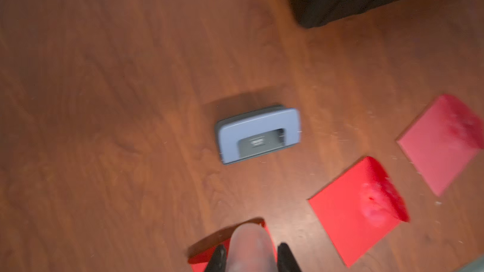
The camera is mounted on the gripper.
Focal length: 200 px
need width of the red envelope at column 360, row 208
Report lengths in centimetres.
11.6 centimetres
I want to know how far the red envelope at column 360, row 208 is from the camera. Report lengths in centimetres.
30.8 centimetres
